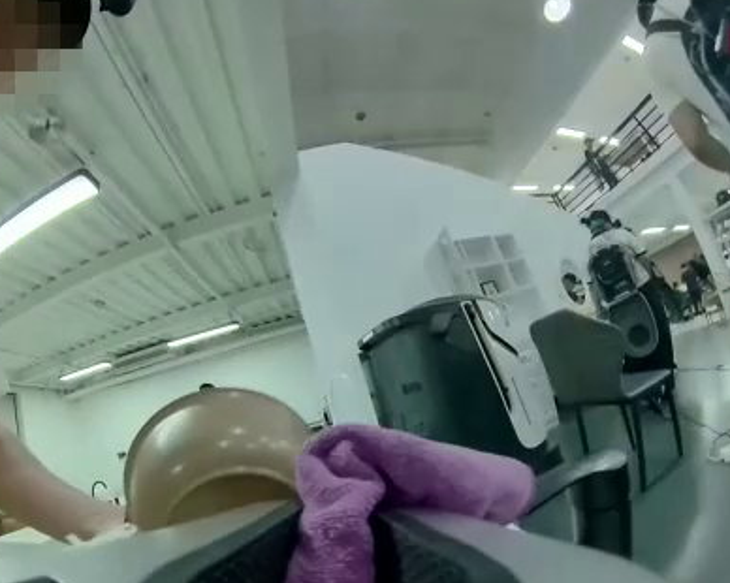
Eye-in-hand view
Question: i need the depth for the point at (569, 316)
Answer: Approximately 0.93m

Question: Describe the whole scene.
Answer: The view is tilted and shows a bright indoor space with white walls, long ceiling lights and an upper level with a railing. A purple cloth and a tan bowl are close to the camera, with a dark office-style chair, another chair and white shelves beyond them. Several people are around, including one wearing a backpack on the right.

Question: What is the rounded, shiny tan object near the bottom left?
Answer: A bowl

Question: Depth check: is the purple cloth at (396, 476) in front of the point at (384, 266) from the camera's point of view? (yes/no)
Answer: Yes

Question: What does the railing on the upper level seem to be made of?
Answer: The railing seems to be made of dark metal.

